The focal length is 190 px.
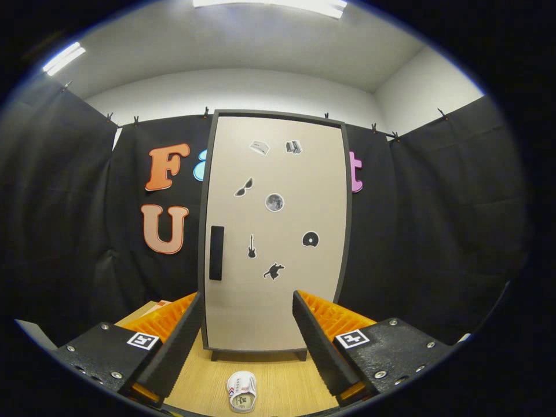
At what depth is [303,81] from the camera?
1.434m

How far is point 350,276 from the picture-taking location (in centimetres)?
110.7

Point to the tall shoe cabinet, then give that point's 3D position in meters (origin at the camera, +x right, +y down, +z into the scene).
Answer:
(274, 231), at (-0.007, 0.061, 0.429)

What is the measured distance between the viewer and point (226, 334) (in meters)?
0.397

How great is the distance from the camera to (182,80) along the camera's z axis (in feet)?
3.854

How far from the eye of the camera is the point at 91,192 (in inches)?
28.21

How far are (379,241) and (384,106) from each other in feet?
5.197

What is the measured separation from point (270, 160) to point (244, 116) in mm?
159

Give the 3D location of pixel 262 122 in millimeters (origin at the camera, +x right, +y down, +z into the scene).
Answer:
(-33, -252, 440)

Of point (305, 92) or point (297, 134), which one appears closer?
point (297, 134)

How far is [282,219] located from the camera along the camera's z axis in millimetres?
433

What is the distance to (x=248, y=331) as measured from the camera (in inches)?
15.99

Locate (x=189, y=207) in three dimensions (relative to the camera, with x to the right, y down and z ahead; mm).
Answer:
(-481, -9, 962)

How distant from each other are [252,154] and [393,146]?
1127mm

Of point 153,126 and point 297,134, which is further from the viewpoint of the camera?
point 153,126

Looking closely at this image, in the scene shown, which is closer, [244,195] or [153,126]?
[244,195]

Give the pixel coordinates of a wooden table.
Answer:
[199, 376]

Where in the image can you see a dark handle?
(216, 253)

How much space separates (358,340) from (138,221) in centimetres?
122.0

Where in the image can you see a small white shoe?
(241, 391)

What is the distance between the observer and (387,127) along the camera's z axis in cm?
151.5
